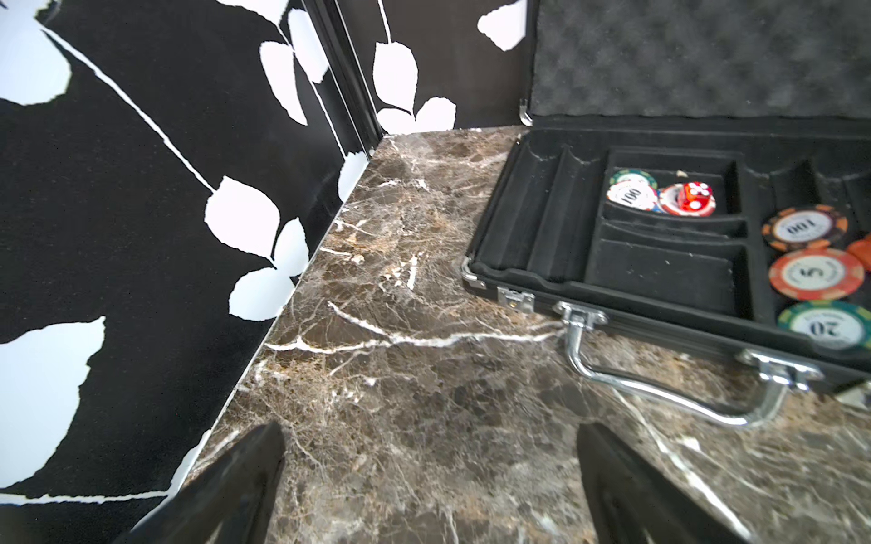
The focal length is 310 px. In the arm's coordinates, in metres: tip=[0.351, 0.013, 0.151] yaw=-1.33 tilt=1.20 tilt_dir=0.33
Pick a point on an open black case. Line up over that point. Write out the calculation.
Open black case: pixel (519, 197)
Spot straight below the gripper: (472, 494)
Error right in the picture ≈ 0.074 m
Error up in the picture ≈ 0.233 m
Picture right, in the arm's axes = (cos(yaw), sin(yaw)) = (cos(-1.33), sin(-1.33)) = (0.238, -0.971)
Picture up, in the arm's axes = (-sin(yaw), cos(yaw)) = (0.971, 0.238)
Move = error right × picture right + error up × picture up = 0.074 × (0.238, -0.971) + 0.233 × (0.971, 0.238) = (0.244, -0.016) m
New position = tip + move = (0.351, 0.013) + (0.244, -0.016) = (0.595, -0.003) m
Distance to move = √(0.244² + (-0.016)²) = 0.245 m
Lined up before moving (within 0.02 m)? 0.245 ≥ 0.02, so no
